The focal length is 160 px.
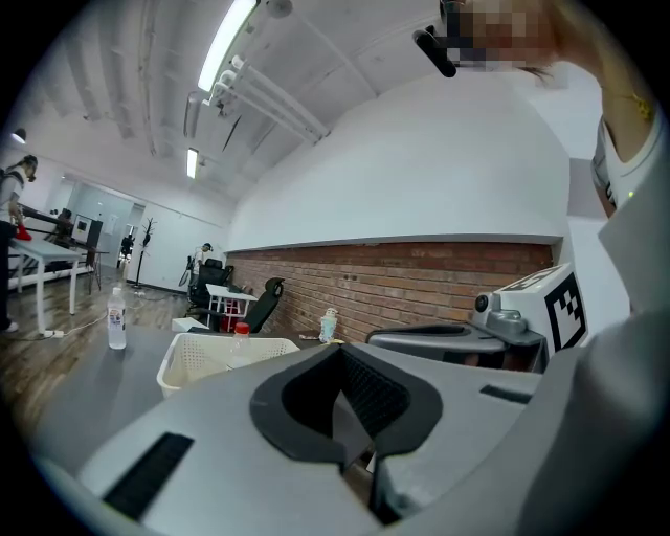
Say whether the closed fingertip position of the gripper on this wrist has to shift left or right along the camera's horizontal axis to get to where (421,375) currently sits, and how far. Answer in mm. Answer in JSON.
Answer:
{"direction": "right", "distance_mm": 30}

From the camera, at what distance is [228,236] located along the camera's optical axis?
3.898 meters

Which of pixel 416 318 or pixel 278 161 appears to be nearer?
pixel 416 318

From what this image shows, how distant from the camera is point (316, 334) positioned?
3.481 ft

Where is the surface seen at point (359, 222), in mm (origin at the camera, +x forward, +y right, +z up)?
(964, 148, 274)

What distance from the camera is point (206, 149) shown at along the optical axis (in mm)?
1817

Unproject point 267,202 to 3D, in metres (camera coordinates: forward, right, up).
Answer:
(2.238, -1.054, 0.983)

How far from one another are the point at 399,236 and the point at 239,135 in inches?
124.84

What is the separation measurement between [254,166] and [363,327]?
3.592m

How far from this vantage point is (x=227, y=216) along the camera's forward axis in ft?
13.464

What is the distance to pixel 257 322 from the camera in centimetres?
111.7

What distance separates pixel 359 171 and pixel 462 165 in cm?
69.5

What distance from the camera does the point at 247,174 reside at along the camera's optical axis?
3035 mm

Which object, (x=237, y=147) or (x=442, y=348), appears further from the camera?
(x=237, y=147)

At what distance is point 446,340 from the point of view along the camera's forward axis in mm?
94

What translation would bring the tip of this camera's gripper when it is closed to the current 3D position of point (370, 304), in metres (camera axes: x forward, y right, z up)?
(0.828, 0.200, -0.179)

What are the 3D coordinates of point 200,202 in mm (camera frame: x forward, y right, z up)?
(3479, -3810, 1794)

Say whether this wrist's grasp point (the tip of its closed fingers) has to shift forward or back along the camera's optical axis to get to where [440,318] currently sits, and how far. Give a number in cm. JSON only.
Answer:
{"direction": "forward", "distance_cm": 55.8}

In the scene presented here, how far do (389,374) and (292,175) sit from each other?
7.488 feet

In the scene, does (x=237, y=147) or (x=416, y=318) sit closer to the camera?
(x=416, y=318)

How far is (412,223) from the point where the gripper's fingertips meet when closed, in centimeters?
78.1

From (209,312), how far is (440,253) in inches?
75.20

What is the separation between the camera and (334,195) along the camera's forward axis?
3.921 feet

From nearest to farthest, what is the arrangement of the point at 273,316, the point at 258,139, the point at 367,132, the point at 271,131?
the point at 367,132 → the point at 273,316 → the point at 271,131 → the point at 258,139

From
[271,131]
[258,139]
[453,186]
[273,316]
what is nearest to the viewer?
[453,186]

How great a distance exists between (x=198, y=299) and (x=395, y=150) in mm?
3311

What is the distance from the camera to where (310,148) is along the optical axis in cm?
176.9
